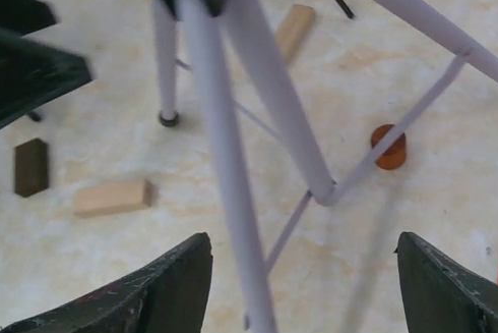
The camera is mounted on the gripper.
If the leg seen at (199,24) shifted slightly left in the frame, would the horizontal distance between the leg seen at (199,24) and the brown cylinder seen at (391,159) shrink?
A. yes
B. no
Answer: B
Suppose someone insists the tan wooden block seen at (113,198) is not farther from the camera than the leg seen at (199,24). Are they right or wrong?
A. wrong
B. right
Answer: A
In 'the leg seen at (199,24) is ___ the camera than the brown cylinder seen at (391,159)', which phrase, closer to or farther from, would make the sentence right?
A. farther from
B. closer to
Answer: B
A curtain drawn across the picture starting from the right side would cover which first, the leg seen at (199,24) or the tan wooden block seen at (113,198)?
A. the tan wooden block
B. the leg
Answer: B
If the brown cylinder seen at (391,159) is struck on the side facing away from the tan wooden block seen at (113,198), which way does it get knocked from the camera's view, left or right?
A. right
B. left
Answer: B
